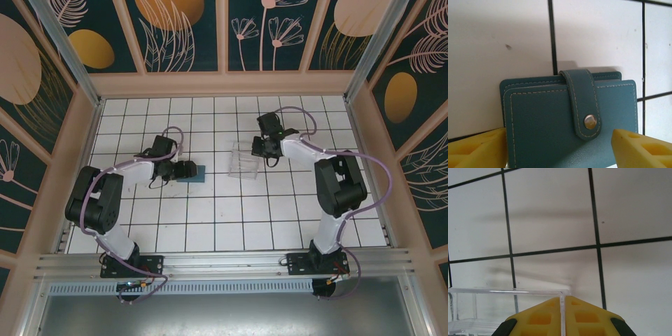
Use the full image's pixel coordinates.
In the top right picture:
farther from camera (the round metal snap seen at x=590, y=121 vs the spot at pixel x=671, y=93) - the spot at pixel x=671, y=93
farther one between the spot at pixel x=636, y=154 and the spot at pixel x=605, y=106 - the spot at pixel x=605, y=106
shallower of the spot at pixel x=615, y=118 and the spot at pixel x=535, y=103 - the spot at pixel x=535, y=103
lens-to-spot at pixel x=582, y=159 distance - 3 inches
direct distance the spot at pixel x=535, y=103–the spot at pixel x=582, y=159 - 2 inches
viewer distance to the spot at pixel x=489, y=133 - 3 inches
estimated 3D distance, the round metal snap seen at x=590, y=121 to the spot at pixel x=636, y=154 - 1 inch
